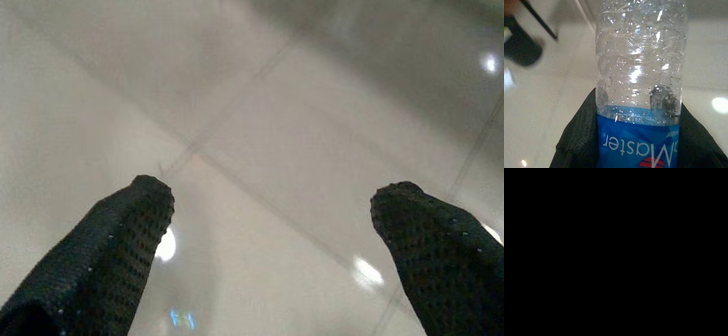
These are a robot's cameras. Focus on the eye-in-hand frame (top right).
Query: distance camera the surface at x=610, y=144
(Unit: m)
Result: About 0.062 metres from the camera.
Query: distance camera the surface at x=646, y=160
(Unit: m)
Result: About 0.061 metres from the camera.
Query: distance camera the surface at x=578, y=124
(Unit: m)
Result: About 0.065 metres from the camera.
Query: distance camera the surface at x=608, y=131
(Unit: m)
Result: About 0.062 metres from the camera.
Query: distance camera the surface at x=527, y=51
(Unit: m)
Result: About 0.855 metres from the camera.
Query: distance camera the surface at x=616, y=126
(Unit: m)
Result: About 0.061 metres from the camera.
